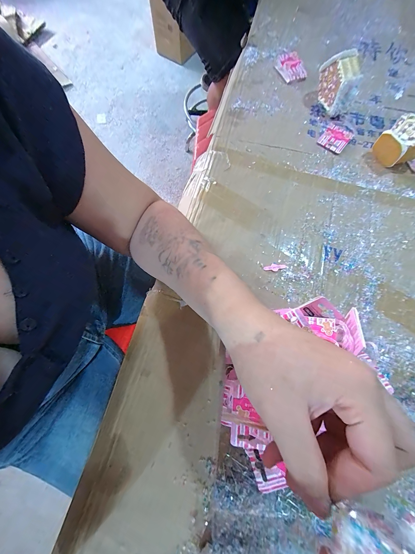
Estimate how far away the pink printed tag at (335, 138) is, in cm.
40.6
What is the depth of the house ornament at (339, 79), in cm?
40.2
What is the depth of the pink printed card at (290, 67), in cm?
45.6
